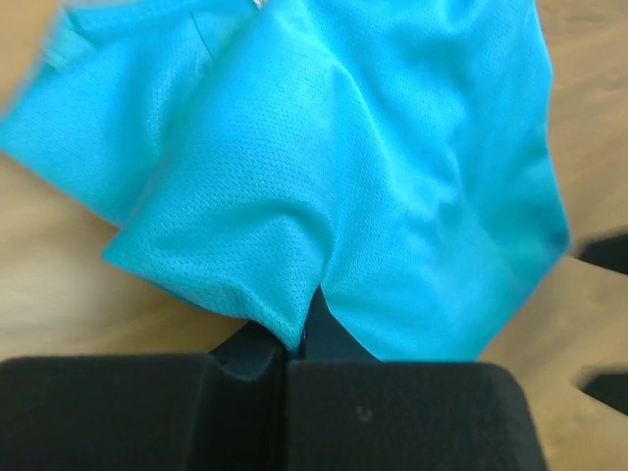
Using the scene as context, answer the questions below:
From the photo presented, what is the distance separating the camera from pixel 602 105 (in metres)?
0.302

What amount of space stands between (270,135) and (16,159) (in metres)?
0.085

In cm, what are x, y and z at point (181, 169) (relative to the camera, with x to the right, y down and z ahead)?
(-3.6, -1.9, 10.3)

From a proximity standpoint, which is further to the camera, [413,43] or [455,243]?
[455,243]

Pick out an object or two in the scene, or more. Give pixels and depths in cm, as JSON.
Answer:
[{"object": "teal t-shirt", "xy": [392, 177], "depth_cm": 16.4}]

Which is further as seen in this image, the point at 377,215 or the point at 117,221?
the point at 377,215

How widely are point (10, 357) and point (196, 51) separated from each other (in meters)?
0.125

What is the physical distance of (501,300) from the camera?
0.734 ft

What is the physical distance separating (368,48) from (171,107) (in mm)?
85

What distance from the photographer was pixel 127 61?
0.136 m

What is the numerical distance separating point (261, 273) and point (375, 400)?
2.93 inches

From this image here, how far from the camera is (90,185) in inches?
5.18

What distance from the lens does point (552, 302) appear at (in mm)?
265

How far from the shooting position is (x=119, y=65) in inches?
5.33

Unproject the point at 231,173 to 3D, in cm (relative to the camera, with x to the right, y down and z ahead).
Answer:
(-2.3, -1.8, 10.3)

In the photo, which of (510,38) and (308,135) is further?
(510,38)

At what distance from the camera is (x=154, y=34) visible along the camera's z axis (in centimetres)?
14.0

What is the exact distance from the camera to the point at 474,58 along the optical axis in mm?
182
